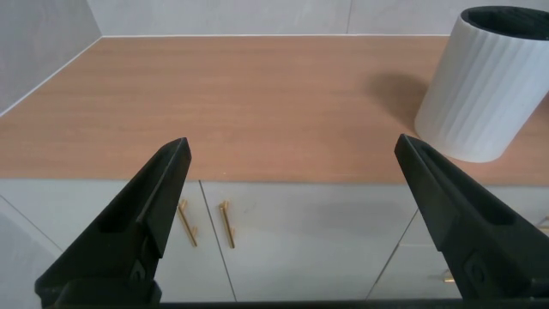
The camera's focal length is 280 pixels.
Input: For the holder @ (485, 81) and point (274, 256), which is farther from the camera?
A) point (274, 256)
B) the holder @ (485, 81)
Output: A) point (274, 256)
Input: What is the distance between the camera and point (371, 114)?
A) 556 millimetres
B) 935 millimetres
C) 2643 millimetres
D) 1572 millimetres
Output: A) 556 millimetres
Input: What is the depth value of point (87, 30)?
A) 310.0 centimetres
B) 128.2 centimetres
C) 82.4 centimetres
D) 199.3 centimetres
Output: C) 82.4 centimetres
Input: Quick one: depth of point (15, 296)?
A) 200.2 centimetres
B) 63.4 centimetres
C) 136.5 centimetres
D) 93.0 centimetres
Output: B) 63.4 centimetres
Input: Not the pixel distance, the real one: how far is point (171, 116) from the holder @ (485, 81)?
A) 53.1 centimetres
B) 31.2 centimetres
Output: A) 53.1 centimetres
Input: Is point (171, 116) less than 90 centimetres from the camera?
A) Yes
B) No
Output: A) Yes
